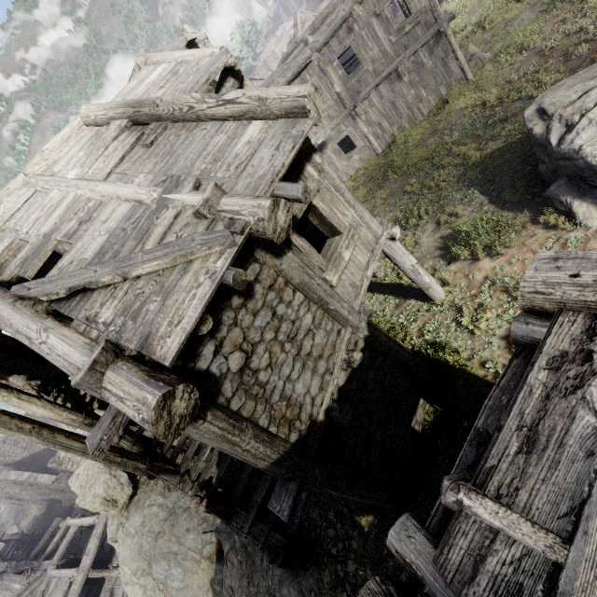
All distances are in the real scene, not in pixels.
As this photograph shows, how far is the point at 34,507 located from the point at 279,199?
6347 cm

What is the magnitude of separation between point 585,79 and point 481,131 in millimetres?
4381

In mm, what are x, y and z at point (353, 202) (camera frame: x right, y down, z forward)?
(1108, -1942, 6062)

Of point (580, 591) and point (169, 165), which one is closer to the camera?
point (580, 591)

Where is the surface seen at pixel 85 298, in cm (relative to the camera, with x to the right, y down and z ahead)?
(-296, 1, 414)

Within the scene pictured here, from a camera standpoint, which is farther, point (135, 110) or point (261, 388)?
point (135, 110)

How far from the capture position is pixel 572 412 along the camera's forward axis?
1479 mm

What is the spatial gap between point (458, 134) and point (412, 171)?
202cm

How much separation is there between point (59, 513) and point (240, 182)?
48.7 metres

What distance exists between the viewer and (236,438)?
4.02 m

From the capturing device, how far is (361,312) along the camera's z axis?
584 cm

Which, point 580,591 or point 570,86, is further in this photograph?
point 570,86

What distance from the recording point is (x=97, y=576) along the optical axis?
54.7 feet

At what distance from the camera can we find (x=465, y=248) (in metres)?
8.69

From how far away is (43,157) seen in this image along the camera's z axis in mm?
6578

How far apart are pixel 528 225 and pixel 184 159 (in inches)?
329

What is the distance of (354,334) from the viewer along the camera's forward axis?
5.70m

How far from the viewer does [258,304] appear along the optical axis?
4559 mm

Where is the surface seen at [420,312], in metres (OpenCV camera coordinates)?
(3.48, 0.41, 8.53)

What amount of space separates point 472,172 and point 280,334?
367 inches

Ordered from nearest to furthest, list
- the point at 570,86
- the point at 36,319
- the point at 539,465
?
the point at 539,465 < the point at 36,319 < the point at 570,86

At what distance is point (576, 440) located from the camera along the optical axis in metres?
1.41

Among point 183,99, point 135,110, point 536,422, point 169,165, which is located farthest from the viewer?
point 135,110
